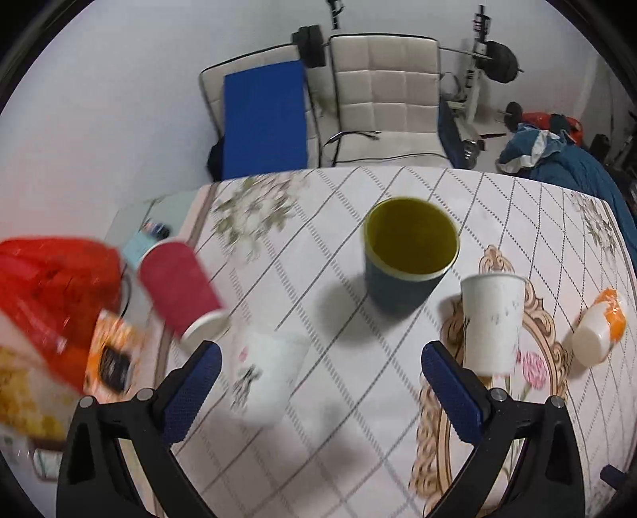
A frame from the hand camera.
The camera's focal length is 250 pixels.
The spot at pixel (x=378, y=217) has a depth from the camera of 0.18 metres.
The camera's distance to the spot at pixel (x=208, y=237) comes out to 0.33 metres.
A string stretched from the spot at pixel (x=202, y=261) to the spot at pixel (x=378, y=217) would measure 0.25 metres.
Looking at the spot at pixel (x=361, y=278) and the spot at pixel (x=451, y=349), what sits nearer the lens is the spot at pixel (x=451, y=349).
In this image, the depth of the spot at pixel (x=202, y=261) is roughly 0.31 metres.
From the lens, the spot at pixel (x=460, y=141) is about 1.14 metres away.
The actual distance between the spot at pixel (x=361, y=278) and the spot at pixel (x=328, y=159) is close to 0.69 metres.
The camera is separated from the spot at pixel (x=328, y=159) by 0.82 metres.
